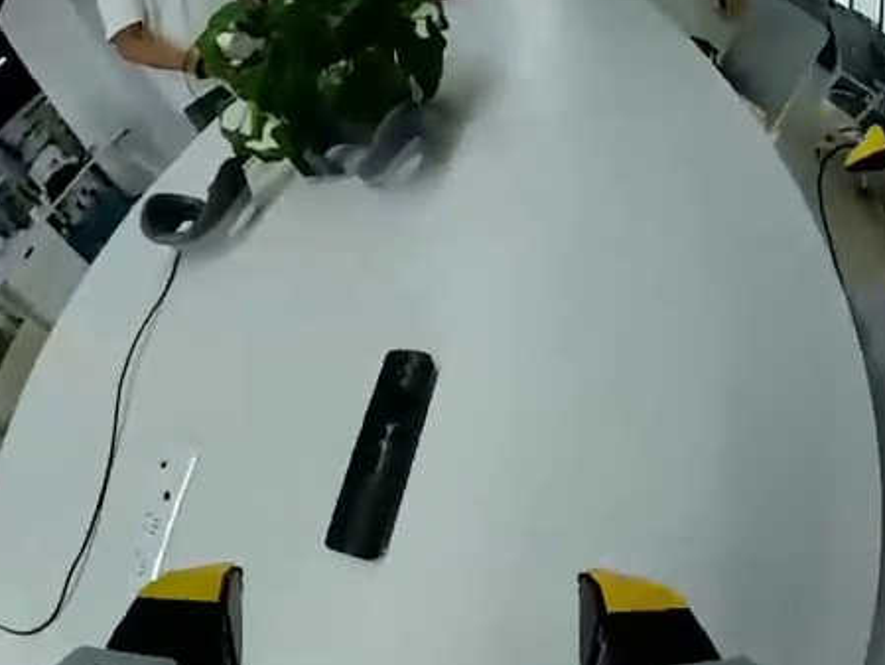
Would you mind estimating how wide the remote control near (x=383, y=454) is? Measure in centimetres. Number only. 4.1
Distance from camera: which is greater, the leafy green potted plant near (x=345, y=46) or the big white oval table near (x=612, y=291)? leafy green potted plant
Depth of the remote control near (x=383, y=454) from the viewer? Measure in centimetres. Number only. 27.5
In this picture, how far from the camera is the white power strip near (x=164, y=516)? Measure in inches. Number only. 12.1
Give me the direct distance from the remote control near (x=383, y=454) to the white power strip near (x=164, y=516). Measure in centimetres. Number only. 22.0
